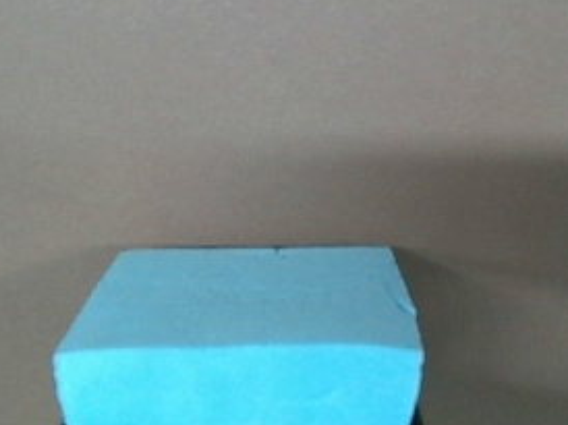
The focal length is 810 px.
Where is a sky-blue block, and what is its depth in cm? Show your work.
Position in the image: (204, 357)
Opposite edges: (54, 361), (421, 356)
Size in the image = sqrt((421 - 54)**2 + (361 - 356)**2) = 367 px
Physical size ~ 5.9 cm
Distance = focal length * physical size / size in the image = 810 * 5.9 / 367 = 13.0 cm
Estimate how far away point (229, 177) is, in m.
0.200
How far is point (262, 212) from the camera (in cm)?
20.0
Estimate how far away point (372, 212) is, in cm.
19.6
